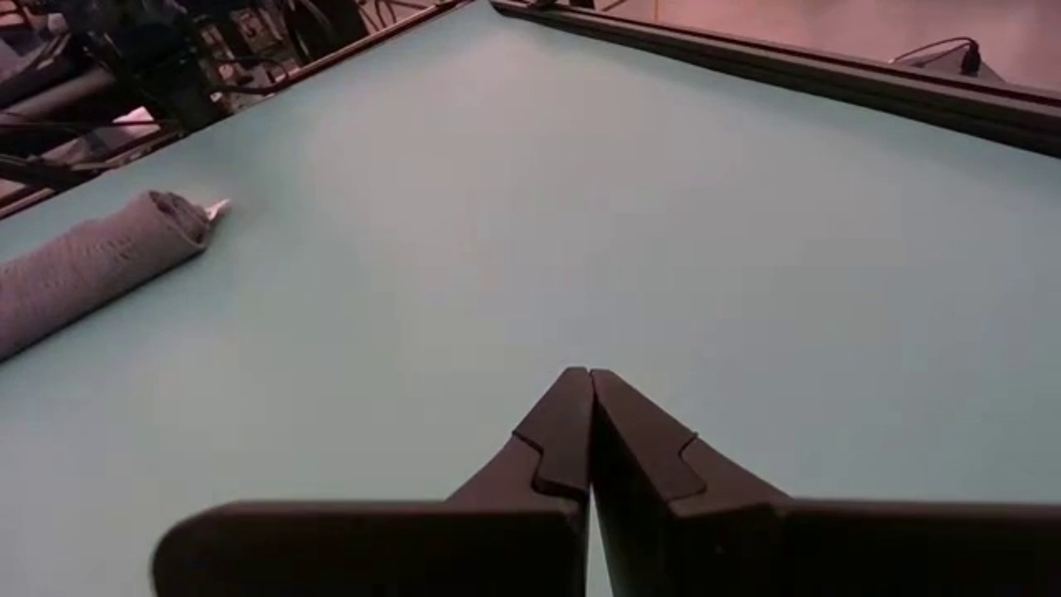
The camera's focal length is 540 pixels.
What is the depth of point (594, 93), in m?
0.445
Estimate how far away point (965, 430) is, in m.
0.171
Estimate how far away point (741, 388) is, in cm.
20.5
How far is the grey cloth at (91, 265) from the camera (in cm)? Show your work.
Physical size ~ 6.4 cm
Edge pixels: (72, 230), (110, 299)
Size in pixels = sqrt((110 - 72)**2 + (299 - 230)**2) = 79 px
Distance = focal length * physical size / size in pixels = 540 * 6.4 / 79 = 43.7 cm
